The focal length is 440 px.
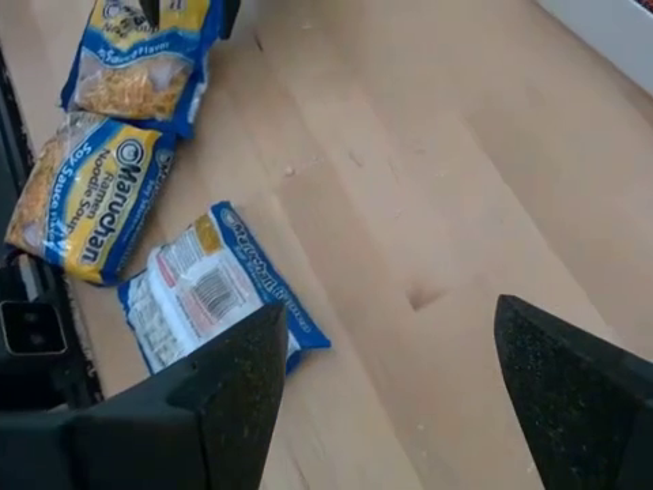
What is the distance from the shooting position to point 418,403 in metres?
0.282

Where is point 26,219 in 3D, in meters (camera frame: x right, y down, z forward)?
(-0.243, -0.020, 0.366)

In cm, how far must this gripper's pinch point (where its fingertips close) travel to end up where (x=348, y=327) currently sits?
20.1

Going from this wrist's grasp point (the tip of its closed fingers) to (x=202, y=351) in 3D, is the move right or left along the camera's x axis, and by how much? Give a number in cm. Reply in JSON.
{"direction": "left", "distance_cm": 3.7}

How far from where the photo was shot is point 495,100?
0.303 m

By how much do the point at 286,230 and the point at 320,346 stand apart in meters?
0.093

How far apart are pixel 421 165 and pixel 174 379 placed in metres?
0.272

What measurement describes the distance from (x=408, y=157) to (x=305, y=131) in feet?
0.280

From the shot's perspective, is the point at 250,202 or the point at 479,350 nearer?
the point at 479,350

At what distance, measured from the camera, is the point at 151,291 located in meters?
0.320

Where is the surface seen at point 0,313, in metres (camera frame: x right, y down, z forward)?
(-0.230, 0.049, 0.321)

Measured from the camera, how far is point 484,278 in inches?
11.15

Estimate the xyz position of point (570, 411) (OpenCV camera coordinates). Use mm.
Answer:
(42, 29, 73)

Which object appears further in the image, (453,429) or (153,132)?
(153,132)

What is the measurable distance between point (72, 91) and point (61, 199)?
4.23 inches

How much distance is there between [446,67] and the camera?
1.046 feet

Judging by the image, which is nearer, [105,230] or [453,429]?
[453,429]

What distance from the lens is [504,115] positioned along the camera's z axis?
299mm

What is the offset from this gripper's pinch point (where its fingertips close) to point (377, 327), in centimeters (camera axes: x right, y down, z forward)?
(1.9, 3.8, 19.1)

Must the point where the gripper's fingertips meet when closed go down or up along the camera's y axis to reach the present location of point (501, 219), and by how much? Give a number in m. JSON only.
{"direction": "up", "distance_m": 0.035}

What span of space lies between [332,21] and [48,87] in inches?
11.41

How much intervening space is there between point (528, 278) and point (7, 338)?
35.7 cm

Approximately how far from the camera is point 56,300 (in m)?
0.375

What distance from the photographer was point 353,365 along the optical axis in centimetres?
30.0

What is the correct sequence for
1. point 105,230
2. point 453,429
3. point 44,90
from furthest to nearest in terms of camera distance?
point 44,90
point 105,230
point 453,429

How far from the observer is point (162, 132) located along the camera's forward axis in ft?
1.164

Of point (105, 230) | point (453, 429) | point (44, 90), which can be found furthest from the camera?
point (44, 90)
